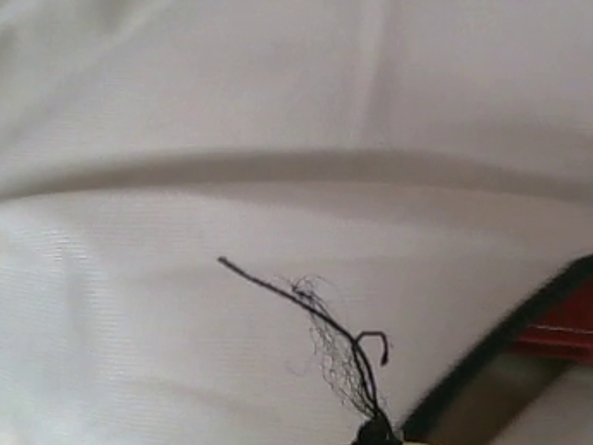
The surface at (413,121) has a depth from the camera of 24 centimeters.
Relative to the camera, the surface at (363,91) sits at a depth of 24 centimeters.
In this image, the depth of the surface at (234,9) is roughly 25 centimeters.
